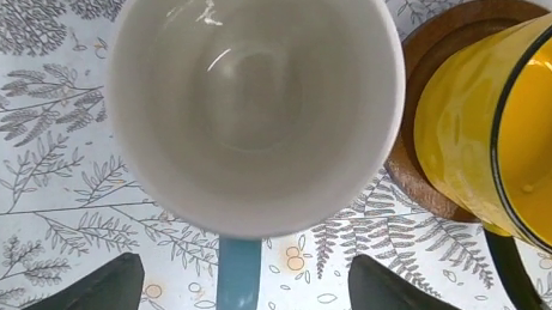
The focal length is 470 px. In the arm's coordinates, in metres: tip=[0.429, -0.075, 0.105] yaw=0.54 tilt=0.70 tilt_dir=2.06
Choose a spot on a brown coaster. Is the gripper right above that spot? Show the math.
Brown coaster: pixel (474, 19)
Where the gripper would land: (244, 263)
Error right in the image ≈ 0.110 m
Error up in the image ≈ 0.092 m
Image right, in the arm's axes = (cos(yaw), sin(yaw)) = (cos(0.54), sin(0.54)) = (0.858, 0.514)
Image up, in the arm's axes = (-sin(yaw), cos(yaw)) = (-0.514, 0.858)
Move = error right * image right + error up * image up = 0.110 * (0.858, 0.514) + 0.092 * (-0.514, 0.858) = (0.047, 0.135) m
Goal = tip + move = (0.429, -0.075) + (0.047, 0.135) = (0.476, 0.060) m
Length of the move = sqrt(0.047^2 + 0.135^2) = 0.143 m
Lined up (within 0.02 m)? 0.143 >= 0.02, so no
